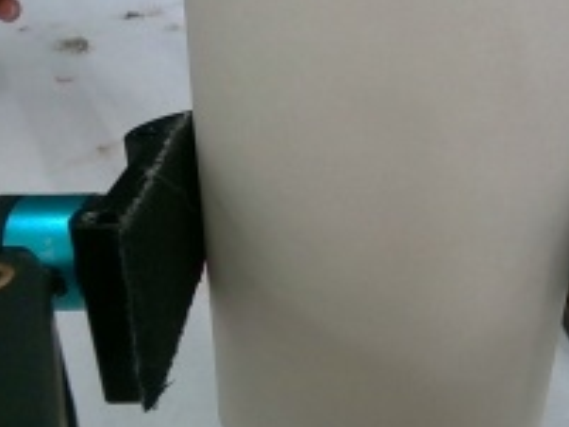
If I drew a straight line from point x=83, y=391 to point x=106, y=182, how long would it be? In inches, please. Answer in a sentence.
Point x=106, y=182 lies at a distance from point x=83, y=391 of about 4.9 inches.
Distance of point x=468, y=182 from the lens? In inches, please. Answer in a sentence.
From the viewpoint of this photo, point x=468, y=182 is 2.9 inches away.
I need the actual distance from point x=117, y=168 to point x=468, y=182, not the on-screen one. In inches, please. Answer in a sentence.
A straight line from point x=117, y=168 to point x=468, y=182 would be 10.7 inches long.
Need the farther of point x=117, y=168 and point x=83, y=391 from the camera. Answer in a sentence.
Comparing point x=117, y=168 with point x=83, y=391, the object at greater depth is point x=117, y=168.
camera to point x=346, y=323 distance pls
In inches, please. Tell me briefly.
Point x=346, y=323 has a depth from the camera of 3.3 inches.
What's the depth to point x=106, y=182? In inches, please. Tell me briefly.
The camera sees point x=106, y=182 at a depth of 12.3 inches.
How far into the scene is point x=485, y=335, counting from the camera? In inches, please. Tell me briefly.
The photo places point x=485, y=335 at a depth of 3.3 inches.
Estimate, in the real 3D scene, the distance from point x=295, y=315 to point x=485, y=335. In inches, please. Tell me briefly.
From point x=295, y=315 to point x=485, y=335 it is 1.0 inches.
